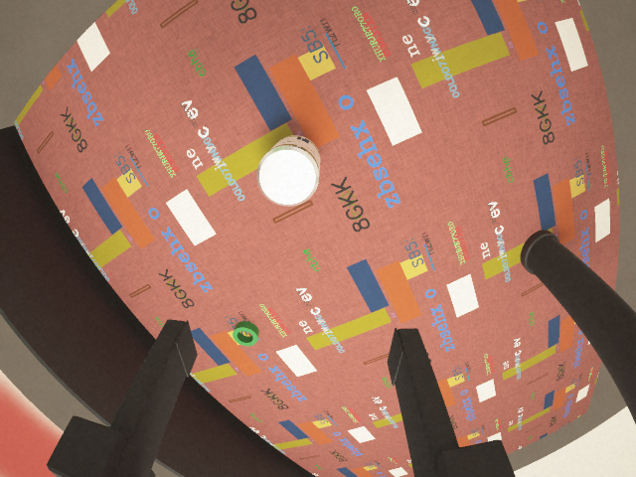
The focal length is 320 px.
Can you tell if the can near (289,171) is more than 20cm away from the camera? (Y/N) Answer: Y.
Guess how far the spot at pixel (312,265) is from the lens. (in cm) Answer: Roughly 54cm.
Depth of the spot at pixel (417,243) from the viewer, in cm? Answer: Roughly 52cm.
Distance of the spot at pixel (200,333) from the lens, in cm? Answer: Roughly 62cm.
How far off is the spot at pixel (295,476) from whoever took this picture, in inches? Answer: Roughly 34in.
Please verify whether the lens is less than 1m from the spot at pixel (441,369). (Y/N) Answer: Y.
